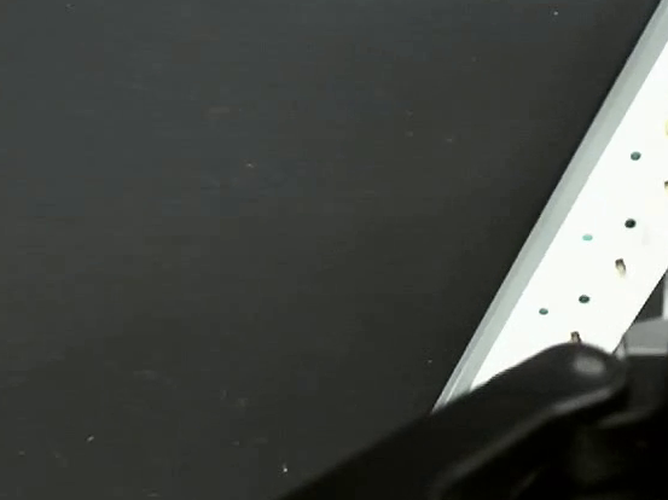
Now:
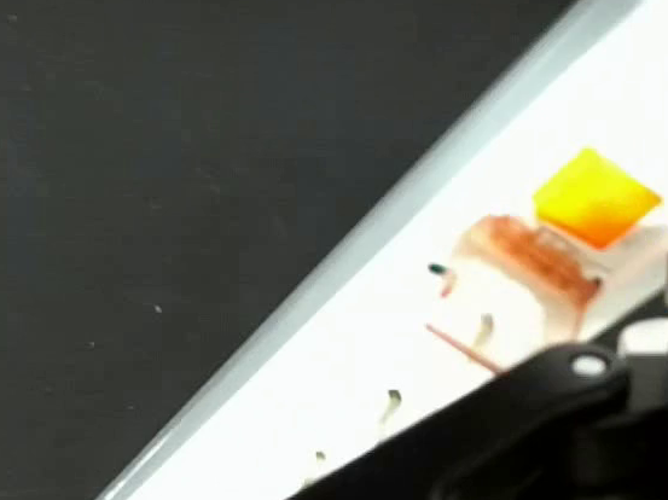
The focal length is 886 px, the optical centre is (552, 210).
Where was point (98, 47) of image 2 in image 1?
[526, 64]
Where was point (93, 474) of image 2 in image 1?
hidden
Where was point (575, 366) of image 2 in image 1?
on the gripper
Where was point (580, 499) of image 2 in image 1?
on the gripper
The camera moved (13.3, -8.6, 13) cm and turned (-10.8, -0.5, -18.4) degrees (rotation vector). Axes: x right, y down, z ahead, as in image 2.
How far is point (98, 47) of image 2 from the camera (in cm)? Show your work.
Match in image 1: (526, 64)
Lens distortion: small
Corrected for the turn = (526, 64) rotated by (10.8, 0.5, 18.4) degrees = (610, -112)
Shift in x = 610 - 98 = 512 px
Pixels from centre = 610 - 552 = 58 px
Depth = (focal length · move right - pixels from centre · move ahead) / shift = (886 · 13.3 - 58 · 13) / 512 = (11783.8 - 754) / 512 = 11029.8 / 512 = 21.5 cm
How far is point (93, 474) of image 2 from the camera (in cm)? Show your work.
Match in image 1: hidden, so can't triangulate
Depth by eye ≈ 33.9 cm
